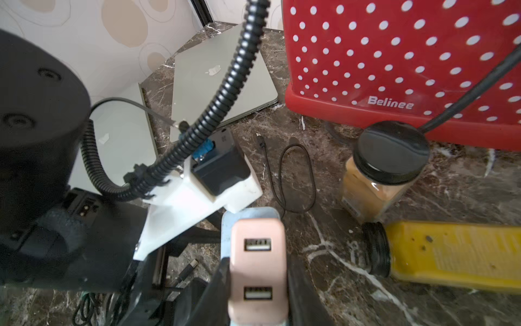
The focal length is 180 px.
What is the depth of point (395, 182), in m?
0.121
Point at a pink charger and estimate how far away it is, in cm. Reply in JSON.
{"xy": [257, 301], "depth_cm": 7.6}
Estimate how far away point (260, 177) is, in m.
0.263
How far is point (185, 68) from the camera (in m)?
0.448
